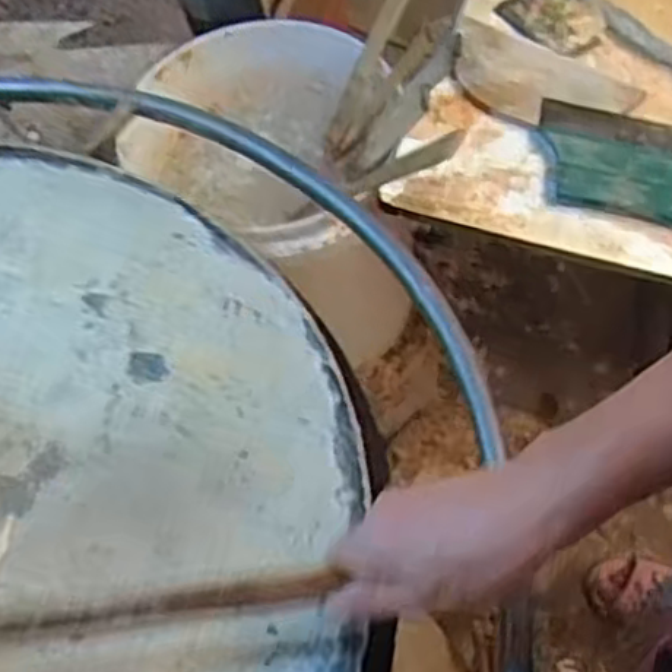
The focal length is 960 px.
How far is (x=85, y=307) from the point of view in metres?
0.68

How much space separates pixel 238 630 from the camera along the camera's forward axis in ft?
1.74

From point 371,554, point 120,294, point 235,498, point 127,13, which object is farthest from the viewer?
point 127,13

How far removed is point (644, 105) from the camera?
0.92m

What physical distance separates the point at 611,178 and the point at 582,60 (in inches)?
6.55

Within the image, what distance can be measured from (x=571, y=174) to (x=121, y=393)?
0.46 metres

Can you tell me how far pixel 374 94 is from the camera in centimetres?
101.9

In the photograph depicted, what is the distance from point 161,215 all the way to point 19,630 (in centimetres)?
29.9

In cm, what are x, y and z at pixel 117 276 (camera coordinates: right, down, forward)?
(-14.2, -4.1, 68.9)

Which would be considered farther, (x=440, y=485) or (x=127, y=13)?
(x=127, y=13)

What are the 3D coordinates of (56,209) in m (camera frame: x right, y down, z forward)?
(-0.192, -0.090, 0.727)

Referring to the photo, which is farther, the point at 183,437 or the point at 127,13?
the point at 127,13

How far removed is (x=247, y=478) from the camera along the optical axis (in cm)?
60.0

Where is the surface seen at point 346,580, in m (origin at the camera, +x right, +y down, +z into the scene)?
(0.008, 0.120, 0.484)

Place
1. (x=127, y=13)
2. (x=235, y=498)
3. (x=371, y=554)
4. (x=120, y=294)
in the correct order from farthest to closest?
1. (x=127, y=13)
2. (x=120, y=294)
3. (x=235, y=498)
4. (x=371, y=554)

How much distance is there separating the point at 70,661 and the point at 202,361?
0.19 metres

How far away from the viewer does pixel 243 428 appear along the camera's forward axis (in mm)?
616

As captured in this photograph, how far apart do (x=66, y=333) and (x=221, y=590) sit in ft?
0.79

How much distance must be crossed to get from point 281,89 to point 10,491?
61.4cm

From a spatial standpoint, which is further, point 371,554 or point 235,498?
point 235,498

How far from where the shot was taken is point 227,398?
2.057ft

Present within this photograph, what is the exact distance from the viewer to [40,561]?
59.0cm

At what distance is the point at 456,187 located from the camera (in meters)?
0.90
